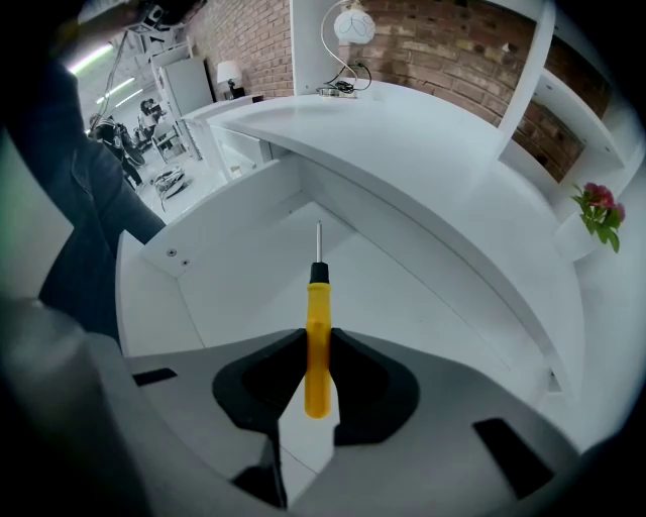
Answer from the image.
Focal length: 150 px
camera-to-screwdriver located at <317, 303> distance (millimeters): 110
range delta point <383, 287> minus point <408, 170> (millimeters): 86
more distant of point <311, 136> / point <414, 169>: point <311, 136>
farther one between point <411, 211> and point <433, 156>: point <433, 156>
camera range to point <405, 303> (millimeters): 189
measured distance point <414, 169> to the screwdriver located at <317, 303> (millimeters): 147
